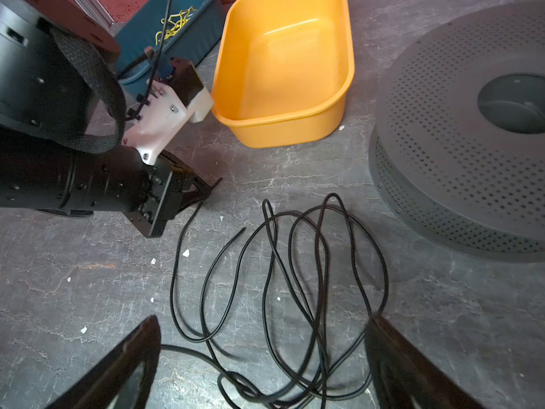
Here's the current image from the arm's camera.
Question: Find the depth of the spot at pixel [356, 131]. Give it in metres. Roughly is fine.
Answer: Its depth is about 0.28 m.

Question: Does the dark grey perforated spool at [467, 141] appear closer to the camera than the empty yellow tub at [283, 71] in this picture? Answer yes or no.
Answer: yes

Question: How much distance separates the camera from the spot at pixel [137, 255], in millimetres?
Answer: I'd say 300 mm.

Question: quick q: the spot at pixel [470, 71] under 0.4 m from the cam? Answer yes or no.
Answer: yes

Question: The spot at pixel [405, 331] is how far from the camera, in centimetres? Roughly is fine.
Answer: The spot at pixel [405, 331] sits about 20 cm away.

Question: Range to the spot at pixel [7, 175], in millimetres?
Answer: That's 122 mm.

